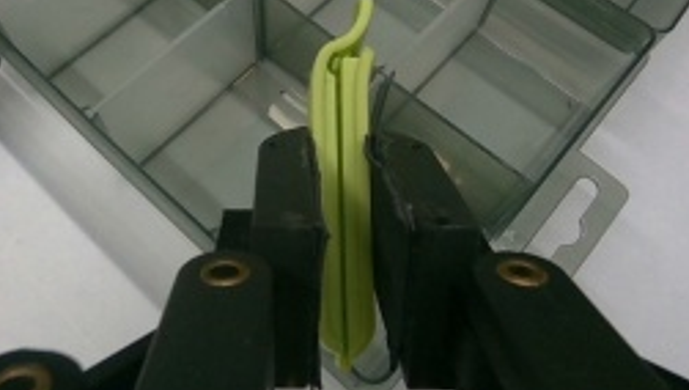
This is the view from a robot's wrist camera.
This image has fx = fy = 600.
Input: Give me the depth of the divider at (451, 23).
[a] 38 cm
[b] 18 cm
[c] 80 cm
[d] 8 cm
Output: b
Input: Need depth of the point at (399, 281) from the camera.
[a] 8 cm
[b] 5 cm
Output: a
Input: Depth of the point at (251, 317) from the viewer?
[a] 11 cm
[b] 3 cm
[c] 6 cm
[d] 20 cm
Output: c
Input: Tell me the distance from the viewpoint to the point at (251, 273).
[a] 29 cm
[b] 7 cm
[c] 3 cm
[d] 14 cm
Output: b
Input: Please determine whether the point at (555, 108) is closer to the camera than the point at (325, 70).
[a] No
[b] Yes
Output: a
